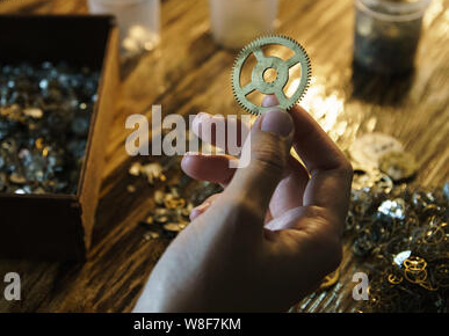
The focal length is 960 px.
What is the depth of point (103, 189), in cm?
68.4
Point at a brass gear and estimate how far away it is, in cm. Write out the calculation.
Pixel: (266, 66)
Edge pixels: (236, 99), (304, 50)
Size in pixels = √((304 - 236)² + (99 - 50)²) = 84 px
Real size ≈ 4.7 cm
Depth = focal length · real size / size in pixels = 960 · 4.7 / 84 = 53.7 cm
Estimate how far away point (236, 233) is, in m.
0.472
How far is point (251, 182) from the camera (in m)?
0.480
